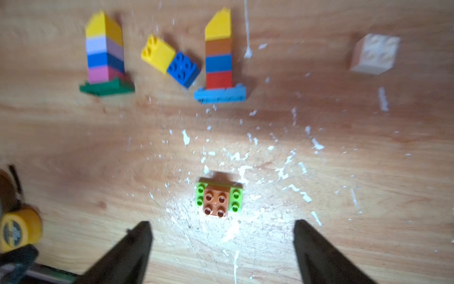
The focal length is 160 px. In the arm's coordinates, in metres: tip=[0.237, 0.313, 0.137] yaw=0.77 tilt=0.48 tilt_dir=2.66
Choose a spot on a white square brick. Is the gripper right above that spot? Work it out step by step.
White square brick: at (376, 49)
Spot straight below the gripper: (238, 176)
Error right in the picture ≈ 0.155 m
Error up in the picture ≈ 0.145 m
Picture right, in the arm's axes = (cos(yaw), sin(yaw)) = (cos(0.77), sin(0.77)) = (0.718, 0.696)
Picture up, in the arm's axes = (-sin(yaw), cos(yaw)) = (-0.696, 0.718)
Move = error right × picture right + error up × picture up = 0.155 × (0.718, 0.696) + 0.145 × (-0.696, 0.718) = (0.010, 0.212) m
New position = tip + move = (0.237, 0.313) + (0.010, 0.212) = (0.247, 0.525) m
Distance to move = √(0.010² + 0.212²) = 0.212 m
Lined up (within 0.02 m)? 0.212 ≥ 0.02, so no
